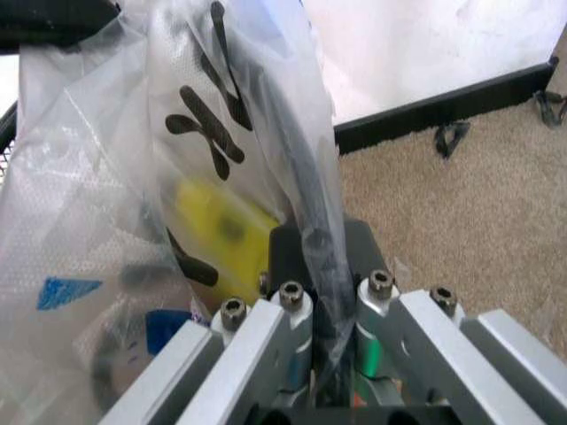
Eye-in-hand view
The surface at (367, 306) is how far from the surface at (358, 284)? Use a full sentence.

The surface at (358, 284) and the surface at (367, 306) are 1.0 cm apart.

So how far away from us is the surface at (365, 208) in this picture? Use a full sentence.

The z-distance from the camera to the surface at (365, 208) is 46.8 cm.

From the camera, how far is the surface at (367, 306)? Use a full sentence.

The surface at (367, 306) has a depth from the camera of 8.9 cm.

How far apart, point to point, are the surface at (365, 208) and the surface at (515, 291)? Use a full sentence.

The 3D distance between the surface at (365, 208) and the surface at (515, 291) comes to 21.1 cm.

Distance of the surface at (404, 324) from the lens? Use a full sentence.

Seen from the camera, the surface at (404, 324) lies at a depth of 7.8 cm.

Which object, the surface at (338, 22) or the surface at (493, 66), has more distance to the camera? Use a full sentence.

Between the surface at (338, 22) and the surface at (493, 66), the greater distance from the camera belongs to the surface at (493, 66).

